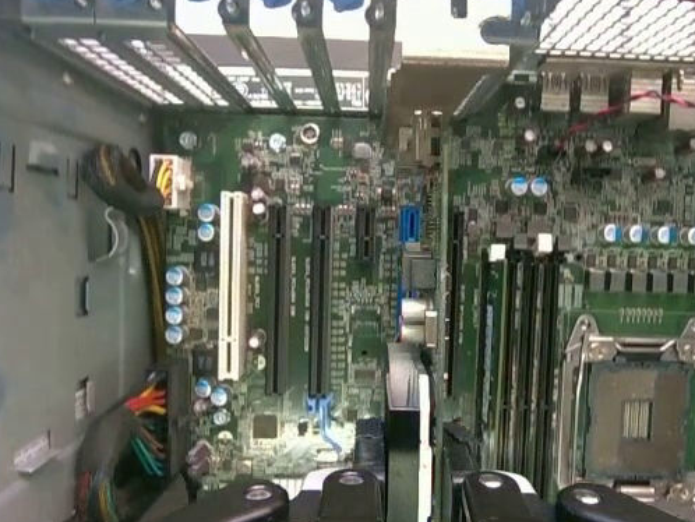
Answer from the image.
So how far is the motherboard seen at column 357, row 162 from point column 229, row 279? Answer in centimetres. No need to be exact. Tell me briefly. Answer: Roughly 8 centimetres in a straight line.
Point column 651, row 420 from point column 275, row 186, distance? Answer in centimetres. No need to be exact. Tell me briefly. Answer: About 22 centimetres, straight-line.
Distance of point column 143, row 244 relative to point column 91, row 116? Answer in centimetres. No need to be exact. Tell me briefly. Answer: Around 7 centimetres, point to point.
What's the z-distance of the motherboard seen at column 357, row 162 from the camera? Answer in centimetres. No need to be exact. Answer in a sentence. Answer: The depth is 26 centimetres.
depth of point column 275, row 186
Answer in centimetres. No need to be exact. Answer in a sentence. Answer: Its depth is about 26 centimetres.
quick q: point column 651, row 420 under 15 centimetres from the cam? Answer yes or no. Answer: No.
